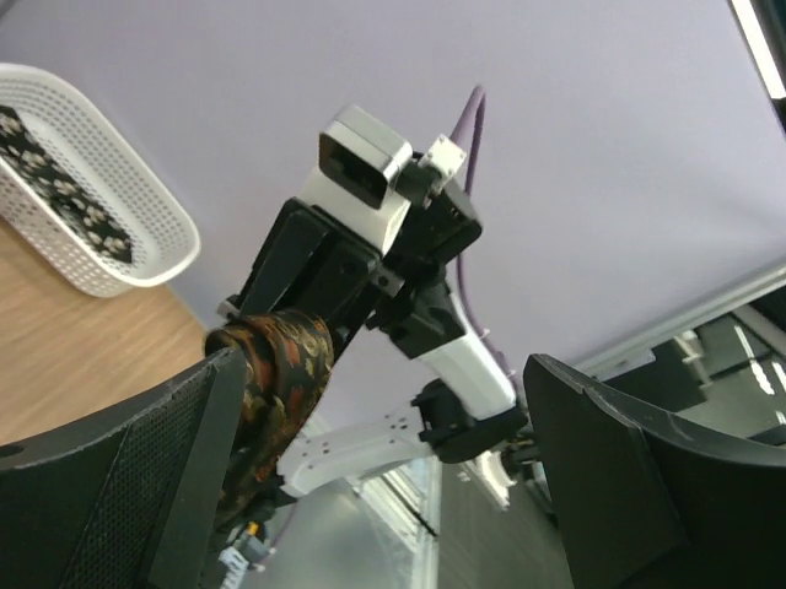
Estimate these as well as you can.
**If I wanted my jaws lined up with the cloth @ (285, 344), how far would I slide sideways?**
Probably 0.048 m left.

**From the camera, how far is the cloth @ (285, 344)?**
Approximately 0.228 m.

